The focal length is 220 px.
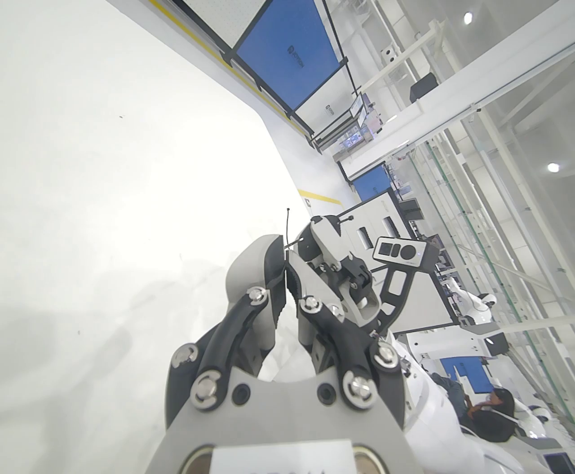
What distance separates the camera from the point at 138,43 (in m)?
0.294

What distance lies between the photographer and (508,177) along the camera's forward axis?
3.395 metres

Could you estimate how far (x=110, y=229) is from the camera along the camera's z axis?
179 mm

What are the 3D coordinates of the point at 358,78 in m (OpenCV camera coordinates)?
(1.532, -3.513, 4.103)

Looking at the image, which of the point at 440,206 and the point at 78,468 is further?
the point at 440,206

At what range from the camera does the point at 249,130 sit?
488 mm

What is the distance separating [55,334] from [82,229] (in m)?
0.081

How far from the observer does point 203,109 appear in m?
0.371

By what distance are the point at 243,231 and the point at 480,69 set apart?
4.187m

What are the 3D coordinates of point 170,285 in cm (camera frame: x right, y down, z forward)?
(-11.2, 3.6, 20.0)

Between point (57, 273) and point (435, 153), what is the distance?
541.8cm

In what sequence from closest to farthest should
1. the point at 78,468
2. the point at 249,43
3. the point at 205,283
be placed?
the point at 78,468
the point at 205,283
the point at 249,43

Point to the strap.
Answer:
(288, 223)

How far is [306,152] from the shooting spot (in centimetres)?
281.2

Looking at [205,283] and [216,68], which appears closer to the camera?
[205,283]

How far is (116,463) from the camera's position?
0.124 metres

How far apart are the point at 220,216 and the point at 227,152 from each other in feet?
0.507

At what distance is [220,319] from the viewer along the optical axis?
228mm
